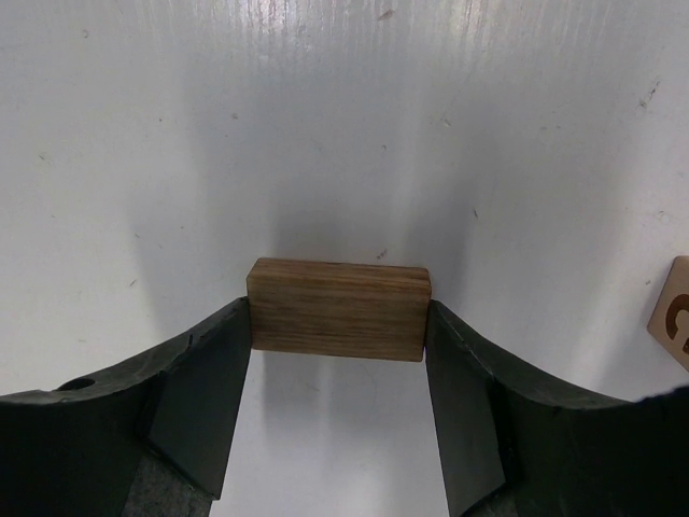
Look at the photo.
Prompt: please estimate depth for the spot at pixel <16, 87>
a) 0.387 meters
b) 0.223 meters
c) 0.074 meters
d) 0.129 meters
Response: d)

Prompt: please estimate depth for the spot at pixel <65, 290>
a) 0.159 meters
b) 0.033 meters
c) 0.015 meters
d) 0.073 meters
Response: a)

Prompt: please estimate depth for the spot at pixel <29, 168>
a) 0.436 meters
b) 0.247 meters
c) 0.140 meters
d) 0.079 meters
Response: c)

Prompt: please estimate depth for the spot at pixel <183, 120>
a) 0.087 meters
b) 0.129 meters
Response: b)

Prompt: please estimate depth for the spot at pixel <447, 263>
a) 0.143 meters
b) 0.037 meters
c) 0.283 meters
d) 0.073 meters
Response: a)

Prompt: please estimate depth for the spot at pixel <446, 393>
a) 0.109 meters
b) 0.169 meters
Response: a)

